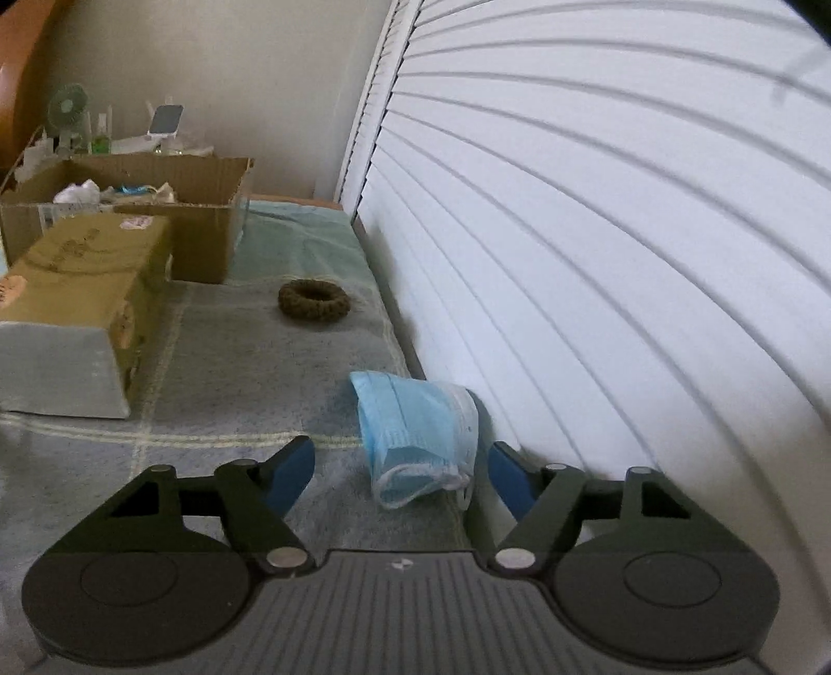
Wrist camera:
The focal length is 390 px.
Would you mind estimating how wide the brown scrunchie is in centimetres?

Just about 5 cm.

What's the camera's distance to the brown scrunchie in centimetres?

Approximately 24 cm.

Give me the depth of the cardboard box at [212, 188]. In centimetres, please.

The depth is 32 cm.

